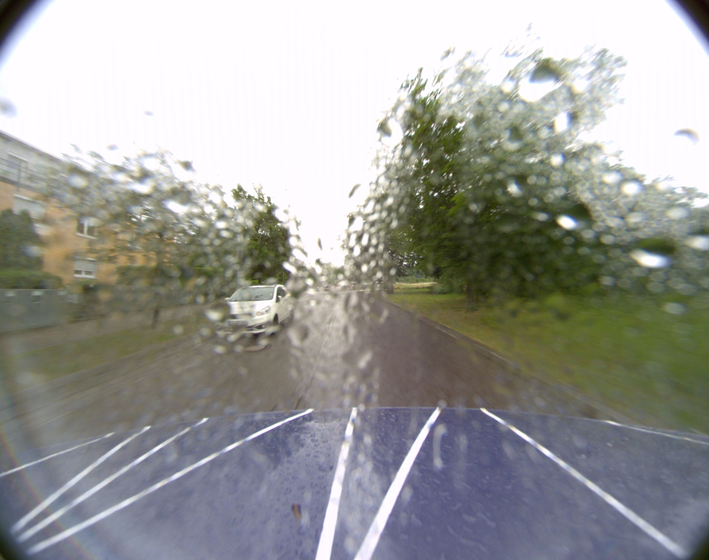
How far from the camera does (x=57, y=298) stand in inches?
339

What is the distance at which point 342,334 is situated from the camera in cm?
759

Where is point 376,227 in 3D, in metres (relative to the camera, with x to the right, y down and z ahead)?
(1.85, -4.93, 22.36)

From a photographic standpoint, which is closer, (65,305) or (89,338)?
(89,338)

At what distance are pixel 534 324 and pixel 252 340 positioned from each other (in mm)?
7500

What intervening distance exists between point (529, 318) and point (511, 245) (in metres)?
2.22

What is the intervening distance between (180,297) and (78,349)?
419 inches

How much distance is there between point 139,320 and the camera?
34.1 feet

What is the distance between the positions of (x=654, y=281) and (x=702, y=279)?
3.21ft

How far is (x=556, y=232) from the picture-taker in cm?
599

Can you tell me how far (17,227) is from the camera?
8.62 meters

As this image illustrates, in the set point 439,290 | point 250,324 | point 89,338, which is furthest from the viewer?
point 439,290

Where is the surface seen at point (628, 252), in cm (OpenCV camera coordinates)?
(1009, -113, 922)

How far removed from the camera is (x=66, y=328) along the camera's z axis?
8.67 meters

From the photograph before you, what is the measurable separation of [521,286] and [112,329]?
51.8 feet

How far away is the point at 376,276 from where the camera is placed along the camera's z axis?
26.1 meters

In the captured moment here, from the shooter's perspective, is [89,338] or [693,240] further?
[693,240]

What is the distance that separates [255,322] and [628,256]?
43.7ft

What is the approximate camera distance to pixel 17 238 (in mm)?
8511

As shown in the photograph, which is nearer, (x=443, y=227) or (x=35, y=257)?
(x=443, y=227)

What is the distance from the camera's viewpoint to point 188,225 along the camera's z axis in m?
6.47

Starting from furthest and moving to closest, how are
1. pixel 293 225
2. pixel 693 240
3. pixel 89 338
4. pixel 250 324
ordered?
1. pixel 293 225
2. pixel 693 240
3. pixel 89 338
4. pixel 250 324

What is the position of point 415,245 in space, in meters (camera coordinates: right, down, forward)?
(2.77, -1.75, 11.55)
